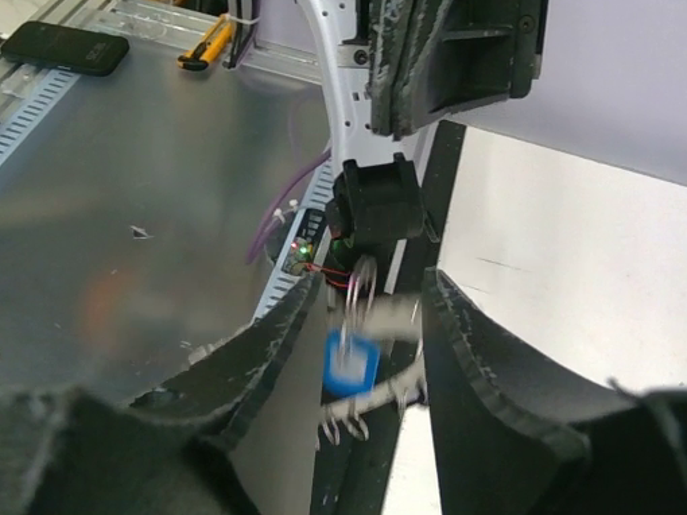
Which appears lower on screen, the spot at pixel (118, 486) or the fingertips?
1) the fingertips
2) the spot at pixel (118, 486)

2

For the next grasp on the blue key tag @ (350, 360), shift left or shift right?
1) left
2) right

1

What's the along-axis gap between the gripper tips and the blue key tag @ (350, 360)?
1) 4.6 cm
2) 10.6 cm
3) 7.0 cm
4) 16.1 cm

4

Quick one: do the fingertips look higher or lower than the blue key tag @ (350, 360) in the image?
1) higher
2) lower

1

